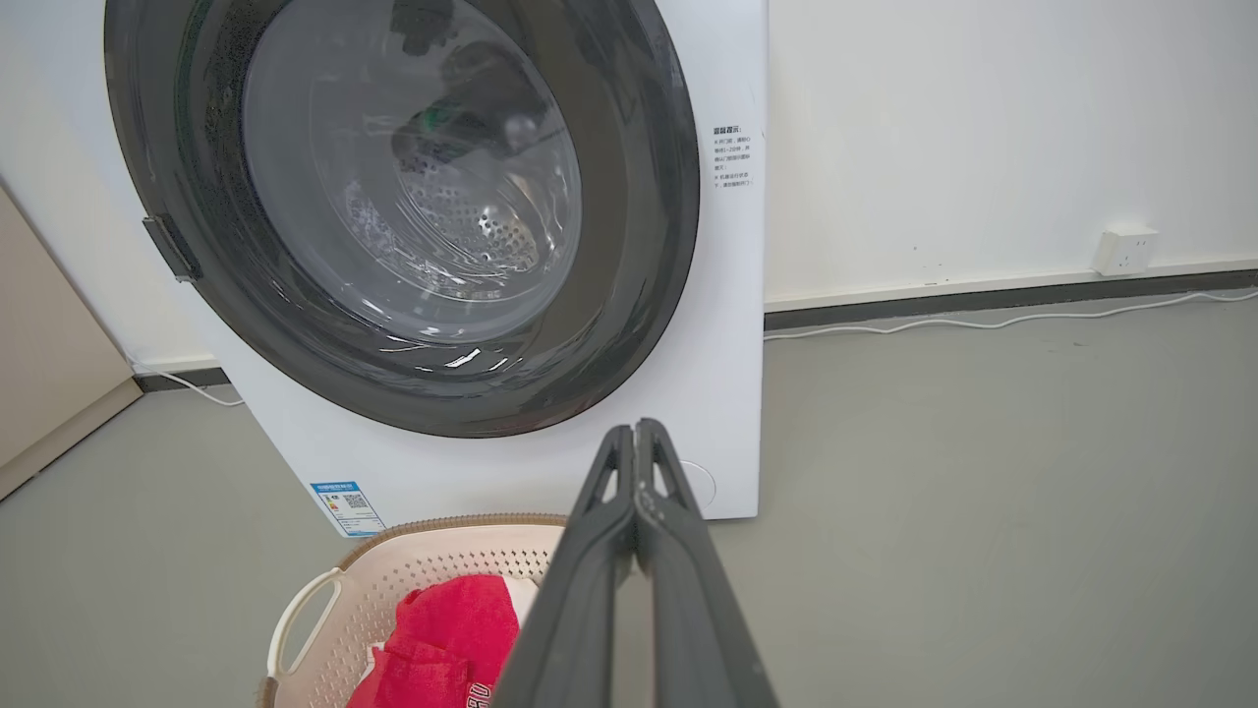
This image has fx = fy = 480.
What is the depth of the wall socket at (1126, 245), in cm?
95.1
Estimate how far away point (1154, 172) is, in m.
0.89
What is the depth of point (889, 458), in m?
0.74
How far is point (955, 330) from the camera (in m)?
1.03
